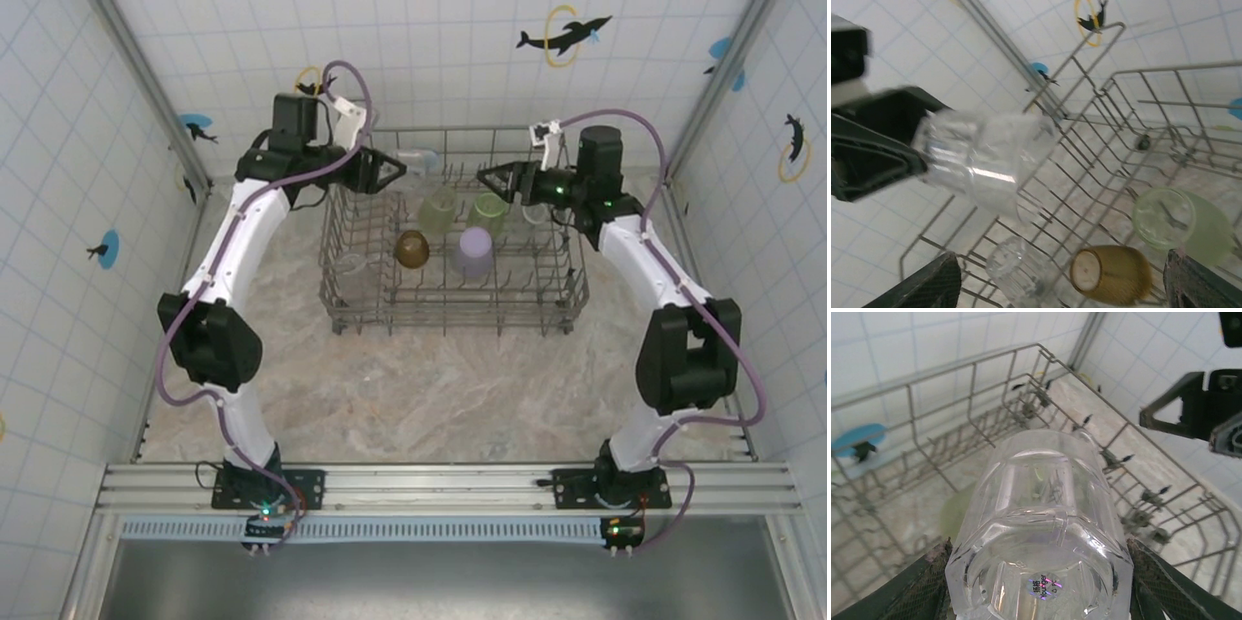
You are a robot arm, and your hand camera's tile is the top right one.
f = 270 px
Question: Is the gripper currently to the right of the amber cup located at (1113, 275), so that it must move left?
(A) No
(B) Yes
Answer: A

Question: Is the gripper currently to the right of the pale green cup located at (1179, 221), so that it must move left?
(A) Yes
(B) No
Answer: B

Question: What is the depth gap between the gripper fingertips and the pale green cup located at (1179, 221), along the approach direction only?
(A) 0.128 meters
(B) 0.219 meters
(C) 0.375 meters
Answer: A

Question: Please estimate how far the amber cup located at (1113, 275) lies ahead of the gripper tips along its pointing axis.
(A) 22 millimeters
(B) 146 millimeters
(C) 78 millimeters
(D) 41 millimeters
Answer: B

